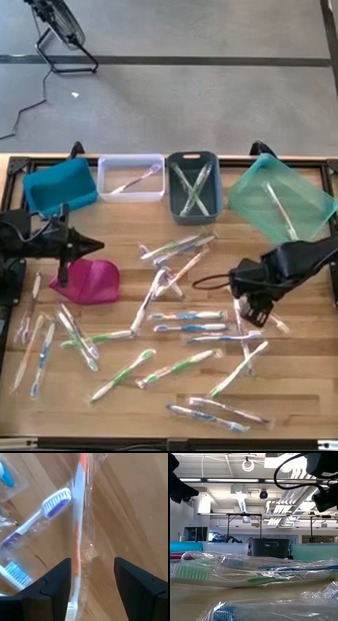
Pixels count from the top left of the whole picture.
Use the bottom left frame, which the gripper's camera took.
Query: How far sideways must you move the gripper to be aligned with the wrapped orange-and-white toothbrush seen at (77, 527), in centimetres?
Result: 1.4 cm to the left
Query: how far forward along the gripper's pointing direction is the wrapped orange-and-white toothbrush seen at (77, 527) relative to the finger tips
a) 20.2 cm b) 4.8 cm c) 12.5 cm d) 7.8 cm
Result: b
